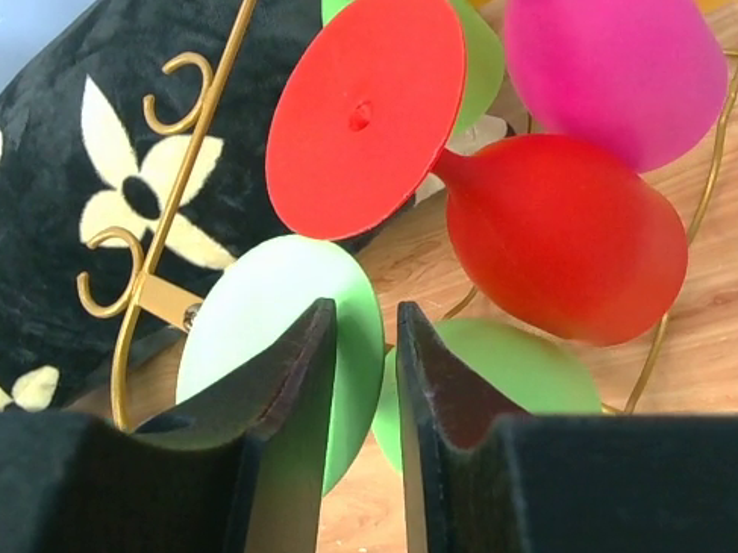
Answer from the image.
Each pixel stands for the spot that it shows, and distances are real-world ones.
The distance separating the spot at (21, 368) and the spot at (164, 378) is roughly 154 mm.
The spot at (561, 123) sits 232 mm from the camera.
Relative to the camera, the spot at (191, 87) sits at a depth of 412 mm.
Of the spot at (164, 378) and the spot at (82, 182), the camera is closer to the spot at (82, 182).
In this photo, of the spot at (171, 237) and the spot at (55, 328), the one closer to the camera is the spot at (171, 237).
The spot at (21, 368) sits 610 mm from the camera.
